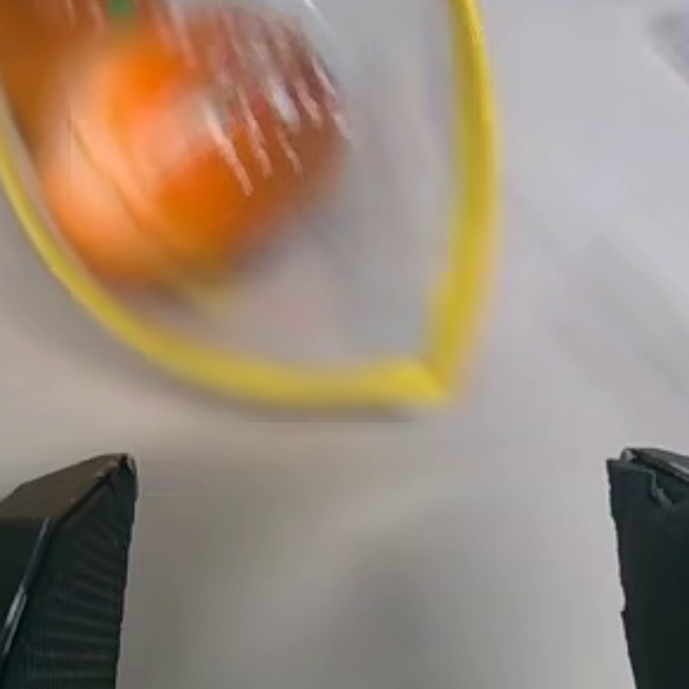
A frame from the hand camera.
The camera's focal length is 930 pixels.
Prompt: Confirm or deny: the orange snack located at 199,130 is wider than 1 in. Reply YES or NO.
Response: YES

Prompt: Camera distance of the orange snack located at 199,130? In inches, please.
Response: 6.7 in

